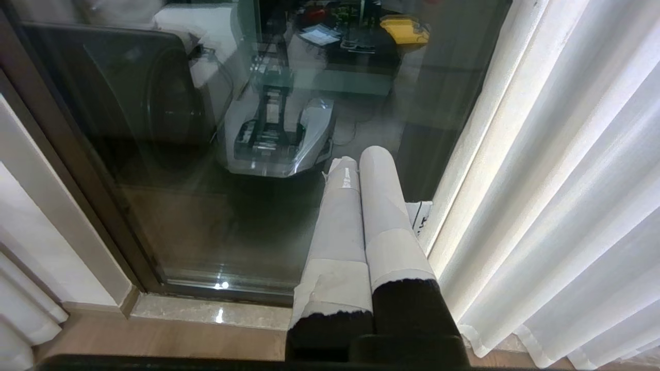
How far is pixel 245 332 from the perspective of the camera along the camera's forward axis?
3.608ft

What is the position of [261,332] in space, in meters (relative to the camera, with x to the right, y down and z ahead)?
(-0.234, 0.485, 1.097)

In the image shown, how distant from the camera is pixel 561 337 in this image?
0.957 meters

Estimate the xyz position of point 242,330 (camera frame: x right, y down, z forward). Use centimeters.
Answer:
(-29.9, 48.1, 110.2)

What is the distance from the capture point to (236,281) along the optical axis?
115.9 centimetres

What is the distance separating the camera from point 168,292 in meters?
1.141

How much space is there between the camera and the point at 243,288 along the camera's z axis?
1144mm

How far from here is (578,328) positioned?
899 mm

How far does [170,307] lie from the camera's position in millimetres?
1125

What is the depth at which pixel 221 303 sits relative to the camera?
44.89 inches

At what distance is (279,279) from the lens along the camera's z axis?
3.694 ft
